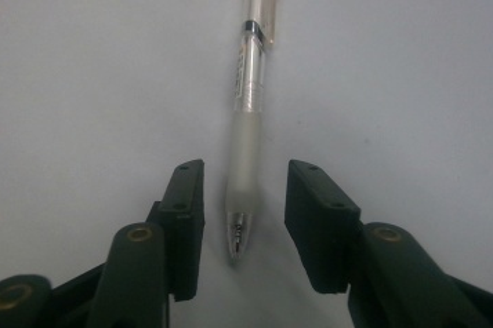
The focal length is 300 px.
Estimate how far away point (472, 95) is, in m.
0.137
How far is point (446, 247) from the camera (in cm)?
11.9
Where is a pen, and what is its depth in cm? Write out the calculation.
Location: (257, 26)
Edges: (232, 128), (260, 130)
Apparent size = sqrt((260 - 232)**2 + (130 - 128)**2) = 28 px
Physical size ~ 1.1 cm
Distance from the camera = focal length * physical size / apparent size = 300 * 1.1 / 28 = 11.8 cm
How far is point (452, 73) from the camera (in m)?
0.139
